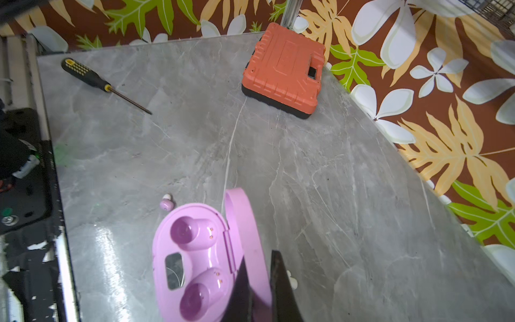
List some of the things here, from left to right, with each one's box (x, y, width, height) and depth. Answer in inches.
black yellow screwdriver: [61, 58, 91, 57]; 14.1 in
pink earbud: [160, 194, 15, 17]; 11.7 in
orange plastic toolbox: [242, 23, 83, 96]; 17.9 in

